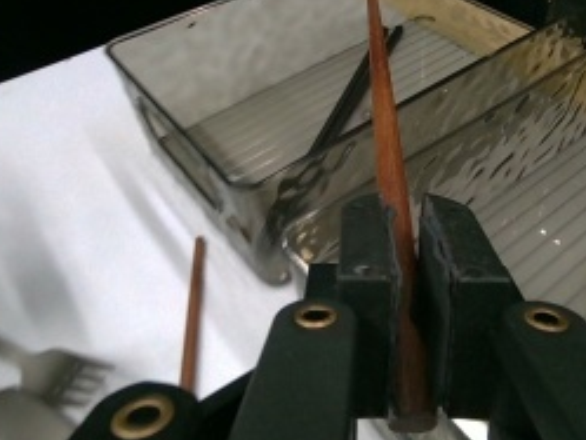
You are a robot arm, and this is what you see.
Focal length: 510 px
**Question:** distance camera the spot at <234, 222>
Report lengths in cm. Return JSON.
**Answer:** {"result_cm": 24.5}

**Question:** how far the spot at <565, 196> from the spot at <269, 290>
Report lengths in cm. Return JSON.
**Answer:** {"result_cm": 17.5}

**Question:** Which object has the greater depth, the spot at <132, 10> or the spot at <269, 290>? Return JSON.
**Answer:** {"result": "spot at <132, 10>"}

**Question:** am i right that the spot at <565, 196> is further from camera than the spot at <78, 201>
Return JSON.
**Answer:** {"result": false}

**Question:** Would you say the spot at <264, 78> sits under 25 cm away from the camera? Return JSON.
**Answer:** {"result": false}

**Question:** Would you say the spot at <438, 69> lies more than 87 cm from where the camera is? Return JSON.
**Answer:** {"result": false}

**Question:** Based on this photo, what's the distance between the spot at <234, 222> and the spot at <264, 78>, in cm? Return JSON.
**Answer:** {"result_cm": 16.3}

